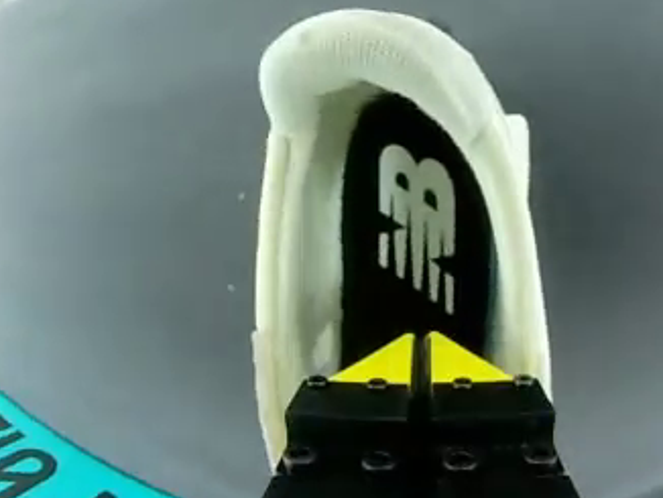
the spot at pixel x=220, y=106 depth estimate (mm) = 215
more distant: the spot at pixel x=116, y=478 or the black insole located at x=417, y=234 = spot at pixel x=116, y=478
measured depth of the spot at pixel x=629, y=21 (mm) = 147
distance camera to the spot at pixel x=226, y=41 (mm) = 211
